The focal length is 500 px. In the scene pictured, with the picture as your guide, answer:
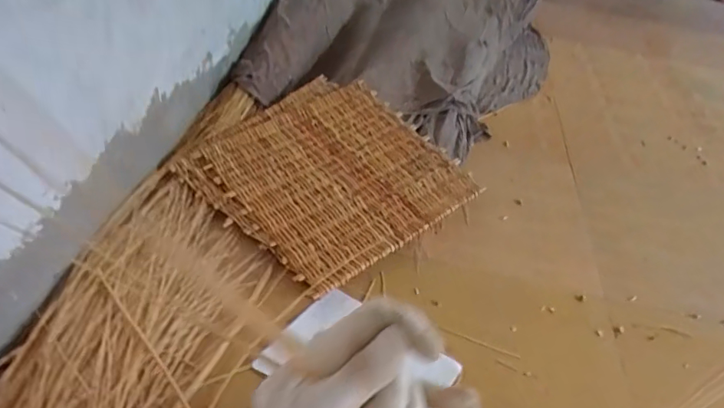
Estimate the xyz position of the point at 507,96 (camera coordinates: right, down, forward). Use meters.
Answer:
(0.557, -0.413, 1.900)

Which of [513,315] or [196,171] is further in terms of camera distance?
[196,171]

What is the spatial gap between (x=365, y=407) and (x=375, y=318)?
5.3 centimetres

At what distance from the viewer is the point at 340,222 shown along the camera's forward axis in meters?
1.234

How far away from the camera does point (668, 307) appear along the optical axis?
3.947 ft

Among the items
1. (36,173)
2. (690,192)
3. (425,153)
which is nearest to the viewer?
(36,173)

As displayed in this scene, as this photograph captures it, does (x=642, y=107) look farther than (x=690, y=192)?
Yes

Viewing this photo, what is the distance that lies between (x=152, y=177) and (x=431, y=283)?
2.454 feet

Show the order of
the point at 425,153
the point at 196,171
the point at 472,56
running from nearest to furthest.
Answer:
the point at 196,171 < the point at 425,153 < the point at 472,56

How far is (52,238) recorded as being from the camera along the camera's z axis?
92.5cm

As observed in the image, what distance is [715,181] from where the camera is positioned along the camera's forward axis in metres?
1.648

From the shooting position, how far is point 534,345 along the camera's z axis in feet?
3.599

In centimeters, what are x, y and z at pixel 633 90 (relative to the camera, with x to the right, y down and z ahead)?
(110.0, -46.2, 200.9)

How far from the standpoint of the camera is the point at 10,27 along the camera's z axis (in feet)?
2.350

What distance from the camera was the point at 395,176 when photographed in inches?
52.72

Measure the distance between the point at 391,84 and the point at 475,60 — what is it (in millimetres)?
478

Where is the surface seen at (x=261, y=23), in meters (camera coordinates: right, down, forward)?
(-0.357, -0.640, 1.754)

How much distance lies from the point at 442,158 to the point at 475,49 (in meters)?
0.718

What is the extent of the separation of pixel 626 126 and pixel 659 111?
8.93 inches

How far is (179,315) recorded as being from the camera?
103.4cm

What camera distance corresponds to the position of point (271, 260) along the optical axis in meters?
1.156

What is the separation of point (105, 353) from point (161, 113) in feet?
1.950

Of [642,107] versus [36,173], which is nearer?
[36,173]
